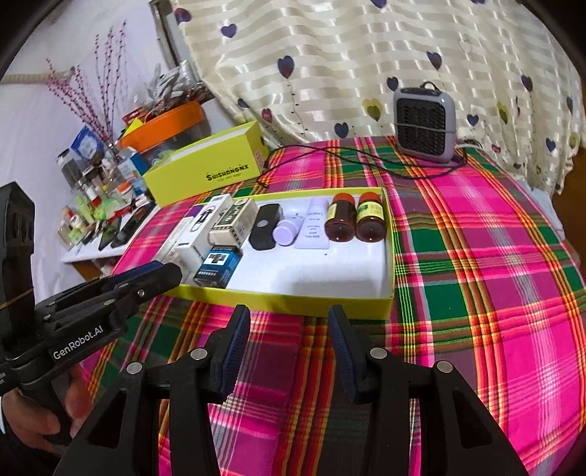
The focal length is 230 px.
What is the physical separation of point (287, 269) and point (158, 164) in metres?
0.484

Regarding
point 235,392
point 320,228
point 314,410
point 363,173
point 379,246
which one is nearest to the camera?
point 314,410

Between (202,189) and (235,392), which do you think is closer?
(235,392)

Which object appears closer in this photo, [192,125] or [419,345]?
[419,345]

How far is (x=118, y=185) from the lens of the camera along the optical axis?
61.9 cm

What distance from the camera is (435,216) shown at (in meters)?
0.233

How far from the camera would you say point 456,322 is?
14.3 centimetres

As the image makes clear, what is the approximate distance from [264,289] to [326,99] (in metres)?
0.519

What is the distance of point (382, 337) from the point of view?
0.517ft

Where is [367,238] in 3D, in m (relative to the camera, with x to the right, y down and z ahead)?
(0.078, -0.013, 0.223)

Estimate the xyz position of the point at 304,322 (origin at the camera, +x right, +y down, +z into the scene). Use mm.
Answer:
(11, 60, 187)

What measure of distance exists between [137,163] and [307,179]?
1.831 feet

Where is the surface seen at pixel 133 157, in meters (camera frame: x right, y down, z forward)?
(-0.489, -0.292, 0.529)

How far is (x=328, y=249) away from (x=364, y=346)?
157mm

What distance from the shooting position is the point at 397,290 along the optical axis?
0.184 m

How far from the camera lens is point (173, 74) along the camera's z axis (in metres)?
0.446

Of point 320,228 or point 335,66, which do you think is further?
point 335,66

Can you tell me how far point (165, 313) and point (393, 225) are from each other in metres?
0.289

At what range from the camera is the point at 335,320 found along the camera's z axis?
0.106m

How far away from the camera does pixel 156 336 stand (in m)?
0.212

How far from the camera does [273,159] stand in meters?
0.491

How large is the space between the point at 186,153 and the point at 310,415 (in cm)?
62.7

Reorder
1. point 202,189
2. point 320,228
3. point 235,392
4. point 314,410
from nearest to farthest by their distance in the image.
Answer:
point 314,410
point 235,392
point 320,228
point 202,189
